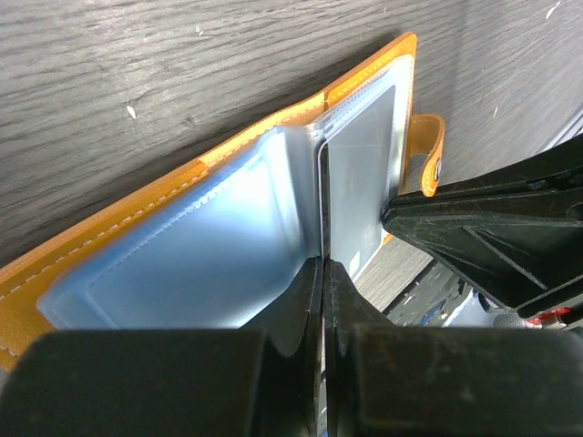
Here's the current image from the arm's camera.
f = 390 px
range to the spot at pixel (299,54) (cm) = 11.9
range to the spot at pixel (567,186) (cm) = 15.5
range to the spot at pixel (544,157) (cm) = 16.2
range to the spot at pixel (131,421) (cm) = 3.1
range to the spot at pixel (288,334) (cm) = 7.8
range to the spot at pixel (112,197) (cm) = 9.7
